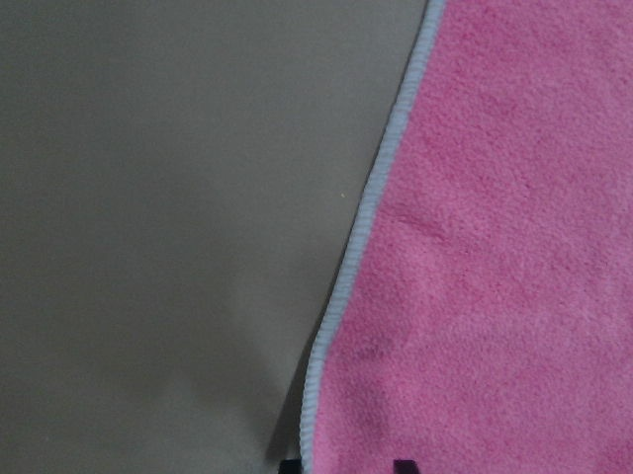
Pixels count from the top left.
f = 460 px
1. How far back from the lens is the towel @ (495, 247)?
6.9 in.
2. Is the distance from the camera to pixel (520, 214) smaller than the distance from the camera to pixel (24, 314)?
No.
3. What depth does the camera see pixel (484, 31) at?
6.8 in.
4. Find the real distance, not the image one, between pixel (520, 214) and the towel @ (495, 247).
0.7 in.
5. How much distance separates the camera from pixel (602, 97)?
7.2 in.
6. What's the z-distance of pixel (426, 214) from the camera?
6.7 in.
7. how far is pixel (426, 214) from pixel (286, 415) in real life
3.5 in.
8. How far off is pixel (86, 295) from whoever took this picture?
5.9 in.
